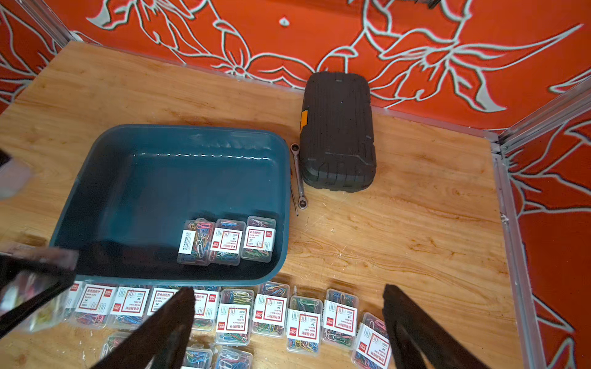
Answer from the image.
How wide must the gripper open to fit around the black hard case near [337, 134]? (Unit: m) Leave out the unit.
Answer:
0.142
